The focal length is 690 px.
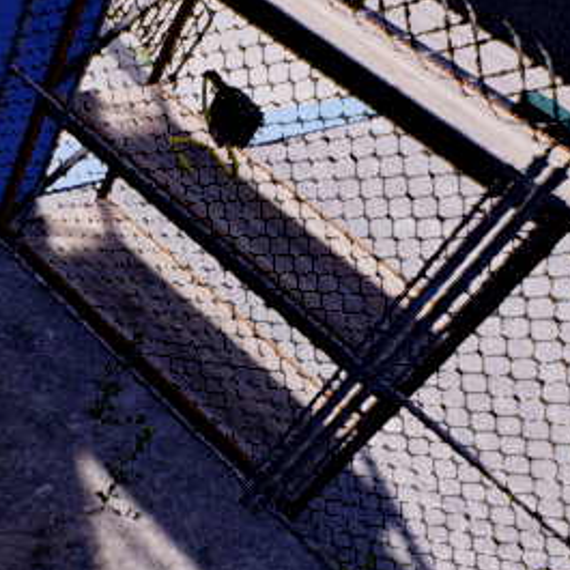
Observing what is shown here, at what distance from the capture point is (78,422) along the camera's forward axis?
3.47m

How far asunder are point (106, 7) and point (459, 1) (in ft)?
49.0

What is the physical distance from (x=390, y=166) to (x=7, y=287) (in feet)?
21.0

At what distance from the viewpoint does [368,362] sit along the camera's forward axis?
311 cm

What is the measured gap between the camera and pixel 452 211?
9.19m

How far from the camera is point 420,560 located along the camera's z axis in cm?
410

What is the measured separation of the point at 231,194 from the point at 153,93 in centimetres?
108

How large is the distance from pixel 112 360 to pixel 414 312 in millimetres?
1853

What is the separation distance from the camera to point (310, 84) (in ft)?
33.9

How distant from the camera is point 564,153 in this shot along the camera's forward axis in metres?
3.60

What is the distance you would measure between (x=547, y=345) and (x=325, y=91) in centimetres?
503

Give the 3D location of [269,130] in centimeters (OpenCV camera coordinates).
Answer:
(-23, -179, 806)

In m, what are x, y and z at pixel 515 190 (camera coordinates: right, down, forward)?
(0.80, -0.34, 2.67)

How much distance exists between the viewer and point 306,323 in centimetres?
320

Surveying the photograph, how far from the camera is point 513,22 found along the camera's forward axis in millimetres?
16152

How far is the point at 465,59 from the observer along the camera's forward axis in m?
20.7

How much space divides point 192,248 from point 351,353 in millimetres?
2485

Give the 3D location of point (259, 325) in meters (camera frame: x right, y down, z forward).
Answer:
(-0.22, 0.30, 5.02)
